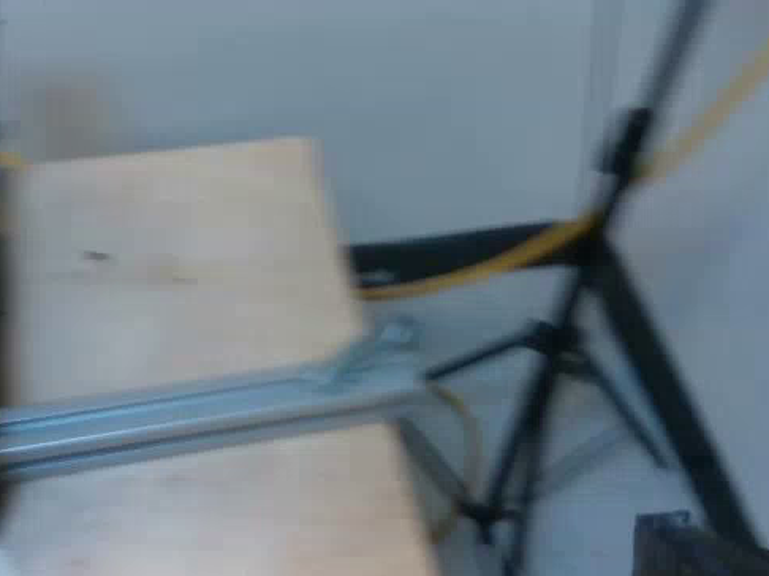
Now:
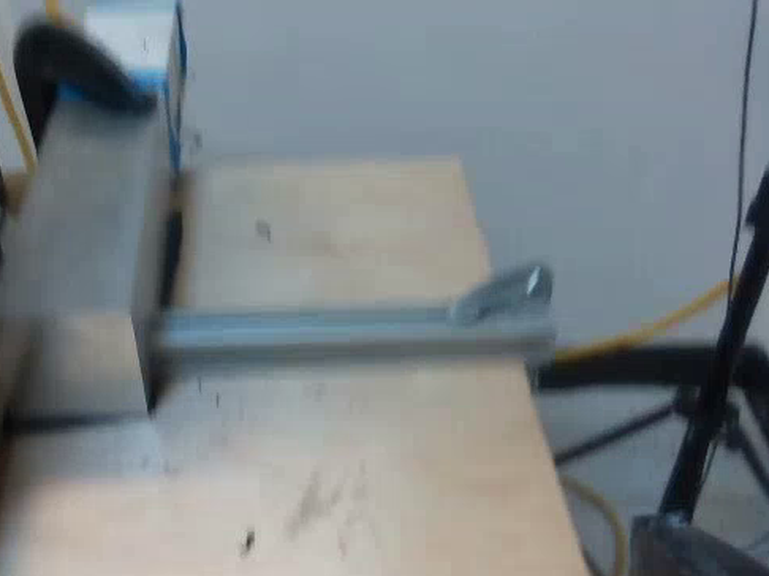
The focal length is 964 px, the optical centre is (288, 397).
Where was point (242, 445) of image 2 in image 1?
[101, 565]
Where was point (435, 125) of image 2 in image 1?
[271, 24]
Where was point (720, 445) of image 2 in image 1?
[572, 368]
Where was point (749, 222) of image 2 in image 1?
[595, 167]
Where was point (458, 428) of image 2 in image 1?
[326, 516]
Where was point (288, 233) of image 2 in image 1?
[125, 260]
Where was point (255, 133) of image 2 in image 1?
[72, 43]
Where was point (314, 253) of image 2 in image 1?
[156, 288]
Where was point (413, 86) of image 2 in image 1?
out of view
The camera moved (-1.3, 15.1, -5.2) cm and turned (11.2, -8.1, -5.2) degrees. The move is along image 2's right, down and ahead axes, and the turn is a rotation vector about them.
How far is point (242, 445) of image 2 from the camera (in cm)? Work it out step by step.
In image 1: (101, 565)
Lens distortion: small
With the camera's turn undone = (101, 565) rotated by (-11.2, 8.1, 5.2) degrees = (210, 751)
Parallax in y = 751 - 445 = 306 px
Pixels from centre = 751 - 397 = 354 px
Depth = (focal length · move down - pixels from centre · move ahead) / parallax = (964 · 15.1 - 354 · (-5.2)) / 306 = (14556.4 - (-1840.8)) / 306 = 16397.2 / 306 = 53.6 cm
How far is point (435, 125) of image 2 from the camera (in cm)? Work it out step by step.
In image 1: (271, 24)
Lens distortion: small
With the camera's turn undone = (271, 24) rotated by (-11.2, 8.1, 5.2) degrees = (430, 231)
Parallax in y = 231 - 125 = 106 px
Pixels from centre = 231 - 397 = -166 px
Depth = (focal length · move down - pixels from centre · move ahead) / parallax = (964 · 15.1 - (-166) · (-5.2)) / 106 = (14556.4 - 863.2) / 106 = 13693.2 / 106 = 129.2 cm
